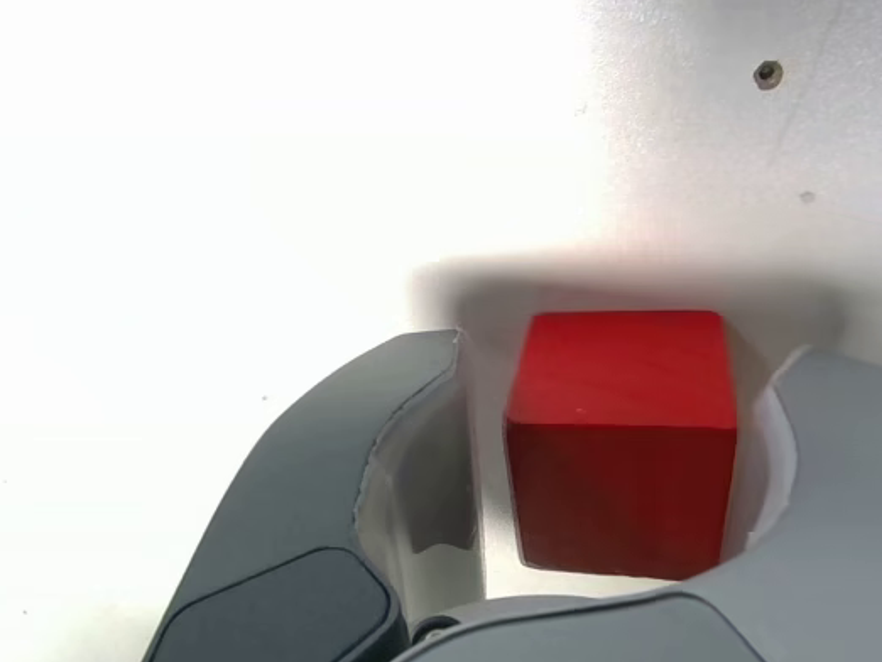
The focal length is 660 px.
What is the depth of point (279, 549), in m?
0.076
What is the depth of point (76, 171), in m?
0.153
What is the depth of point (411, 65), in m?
0.123
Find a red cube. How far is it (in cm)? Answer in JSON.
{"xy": [622, 409], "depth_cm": 11.4}
